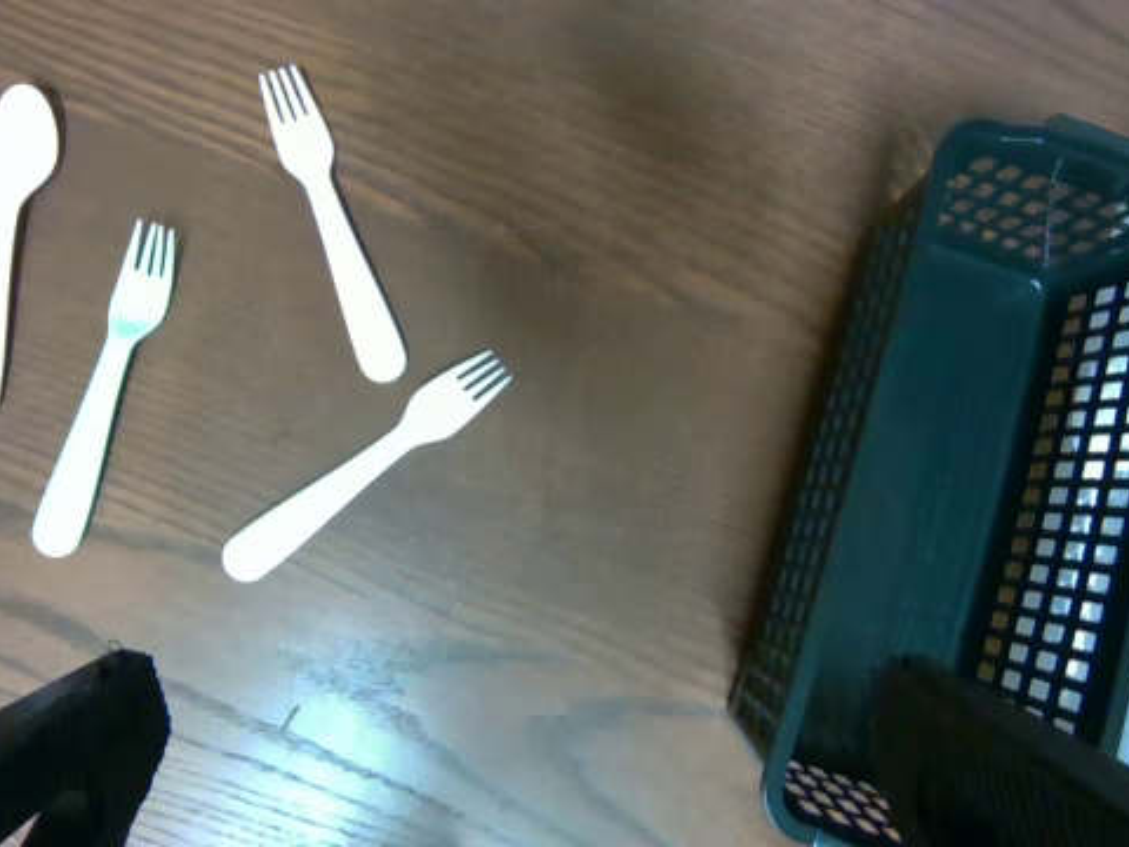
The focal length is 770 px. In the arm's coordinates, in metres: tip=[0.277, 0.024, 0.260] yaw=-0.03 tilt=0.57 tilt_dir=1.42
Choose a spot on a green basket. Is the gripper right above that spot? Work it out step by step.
Green basket: pixel (977, 537)
Where the gripper would land: (462, 558)
Error right in the picture ≈ 0.257 m
Error up in the picture ≈ 0.012 m
Picture right, in the arm's axes = (cos(yaw), sin(yaw)) = (cos(-0.03), sin(-0.03)) = (1.000, -0.030)
Picture up, in the arm's axes = (-sin(yaw), cos(yaw)) = (0.030, 1.000)
Move = error right × picture right + error up × picture up = 0.257 × (1.000, -0.030) + 0.012 × (0.030, 1.000) = (0.257, 0.004) m
New position = tip + move = (0.277, 0.024) + (0.257, 0.004) = (0.534, 0.028) m
Length of the move = √(0.257² + 0.004²) = 0.257 m
Lined up (within 0.02 m)? 0.257 ≥ 0.02, so no
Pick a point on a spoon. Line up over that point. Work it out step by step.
Spoon: pixel (19, 154)
Where the gripper would land: (462, 558)
Error right in the picture ≈ -0.216 m
Error up in the picture ≈ 0.192 m
Picture right, in the arm's axes = (cos(yaw), sin(yaw)) = (cos(-0.03), sin(-0.03)) = (1.000, -0.030)
Picture up, in the arm's axes = (-sin(yaw), cos(yaw)) = (0.030, 1.000)
Move = error right × picture right + error up × picture up = -0.216 × (1.000, -0.030) + 0.192 × (0.030, 1.000) = (-0.210, 0.198) m
New position = tip + move = (0.277, 0.024) + (-0.210, 0.198) = (0.067, 0.222) m
Length of the move = √((-0.210)² + 0.198²) = 0.289 m
Lined up before moving (within 0.02 m)? 0.289 ≥ 0.02, so no
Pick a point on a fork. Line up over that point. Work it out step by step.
Fork: pixel (448, 401)
Where the gripper would land: (462, 558)
Error right in the picture ≈ -0.008 m
Error up in the picture ≈ 0.075 m
Picture right, in the arm's axes = (cos(yaw), sin(yaw)) = (cos(-0.03), sin(-0.03)) = (1.000, -0.030)
Picture up, in the arm's axes = (-sin(yaw), cos(yaw)) = (0.030, 1.000)
Move = error right × picture right + error up × picture up = -0.008 × (1.000, -0.030) + 0.075 × (0.030, 1.000) = (-0.006, 0.075) m
New position = tip + move = (0.277, 0.024) + (-0.006, 0.075) = (0.271, 0.099) m
Length of the move = √((-0.006)² + 0.075²) = 0.075 m
Lined up before moving (within 0.02 m)? 0.075 ≥ 0.02, so no
